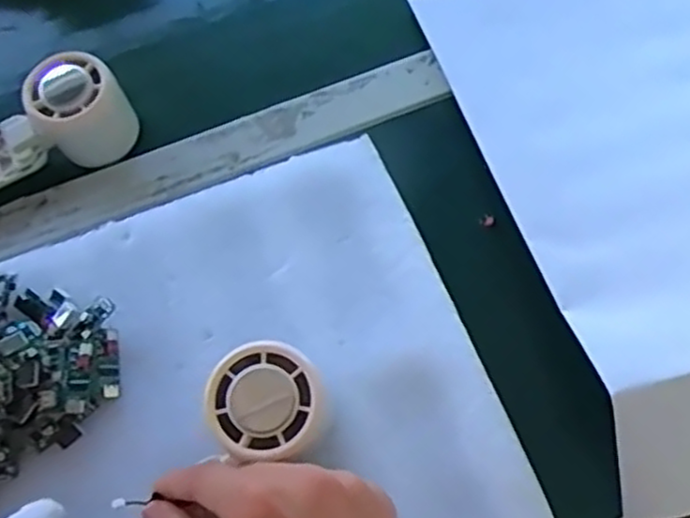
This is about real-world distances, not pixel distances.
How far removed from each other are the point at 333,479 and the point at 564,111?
0.29 metres

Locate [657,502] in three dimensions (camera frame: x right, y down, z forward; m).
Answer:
(0.162, 0.126, 0.366)

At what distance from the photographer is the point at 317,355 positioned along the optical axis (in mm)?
394

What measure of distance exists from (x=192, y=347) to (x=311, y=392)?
0.313 ft

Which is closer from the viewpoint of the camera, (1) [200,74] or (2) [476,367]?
(2) [476,367]

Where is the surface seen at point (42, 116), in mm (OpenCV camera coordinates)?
(-189, -88, 462)

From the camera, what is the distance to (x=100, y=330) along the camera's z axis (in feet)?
1.30

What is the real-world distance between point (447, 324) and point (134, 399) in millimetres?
174

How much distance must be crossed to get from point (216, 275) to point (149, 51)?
107.5 cm

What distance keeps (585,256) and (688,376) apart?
88 millimetres

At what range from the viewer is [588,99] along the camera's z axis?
471mm

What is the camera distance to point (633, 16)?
494mm

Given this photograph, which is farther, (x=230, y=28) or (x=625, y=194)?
(x=230, y=28)

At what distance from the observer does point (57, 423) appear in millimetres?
380

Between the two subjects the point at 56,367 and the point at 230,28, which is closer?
the point at 56,367

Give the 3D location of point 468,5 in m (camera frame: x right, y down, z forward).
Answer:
(0.086, -0.176, 0.503)

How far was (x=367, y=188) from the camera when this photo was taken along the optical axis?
17.15 inches

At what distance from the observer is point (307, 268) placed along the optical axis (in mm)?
420

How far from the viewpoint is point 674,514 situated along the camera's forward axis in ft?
1.20

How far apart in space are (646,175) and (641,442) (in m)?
0.17

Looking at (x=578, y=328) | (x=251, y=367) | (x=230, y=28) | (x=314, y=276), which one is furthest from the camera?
(x=230, y=28)

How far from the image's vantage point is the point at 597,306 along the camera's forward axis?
385mm

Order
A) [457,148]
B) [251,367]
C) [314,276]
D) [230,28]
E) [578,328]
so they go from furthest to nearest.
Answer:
[230,28] → [457,148] → [314,276] → [578,328] → [251,367]
